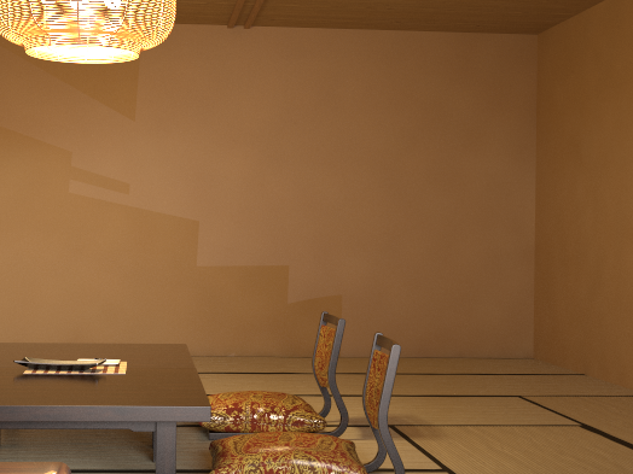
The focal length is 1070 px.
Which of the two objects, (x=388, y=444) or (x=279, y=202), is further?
(x=279, y=202)

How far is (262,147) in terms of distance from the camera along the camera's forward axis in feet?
26.5

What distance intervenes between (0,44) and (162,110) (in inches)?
50.9

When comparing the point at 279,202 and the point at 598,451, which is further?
the point at 279,202

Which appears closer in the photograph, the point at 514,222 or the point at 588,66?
the point at 588,66

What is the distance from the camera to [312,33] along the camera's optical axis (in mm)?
8143

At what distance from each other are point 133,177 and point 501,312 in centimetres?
300

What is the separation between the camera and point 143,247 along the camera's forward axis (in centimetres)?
794

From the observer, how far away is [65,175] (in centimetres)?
785

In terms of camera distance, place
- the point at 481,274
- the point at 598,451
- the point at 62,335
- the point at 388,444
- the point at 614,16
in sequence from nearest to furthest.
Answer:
the point at 388,444 → the point at 598,451 → the point at 614,16 → the point at 62,335 → the point at 481,274

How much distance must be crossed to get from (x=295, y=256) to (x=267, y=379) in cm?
152

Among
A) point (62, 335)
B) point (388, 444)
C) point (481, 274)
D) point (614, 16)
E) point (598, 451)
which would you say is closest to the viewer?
point (388, 444)

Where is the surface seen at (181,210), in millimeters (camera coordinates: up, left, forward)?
(200, 1012, 7989)

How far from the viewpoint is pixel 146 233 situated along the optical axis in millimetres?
7946

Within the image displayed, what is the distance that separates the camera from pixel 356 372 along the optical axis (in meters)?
7.29

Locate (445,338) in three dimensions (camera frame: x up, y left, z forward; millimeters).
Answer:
(-776, -978, 8313)

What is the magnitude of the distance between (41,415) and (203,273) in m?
4.65

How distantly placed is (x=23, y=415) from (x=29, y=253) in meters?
4.63

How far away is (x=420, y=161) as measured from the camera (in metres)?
8.29

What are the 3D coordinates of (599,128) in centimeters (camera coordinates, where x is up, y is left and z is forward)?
(72, -187, 728)

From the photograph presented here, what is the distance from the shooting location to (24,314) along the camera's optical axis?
7.80 metres

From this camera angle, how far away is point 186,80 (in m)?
8.00

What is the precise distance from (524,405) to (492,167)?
110 inches
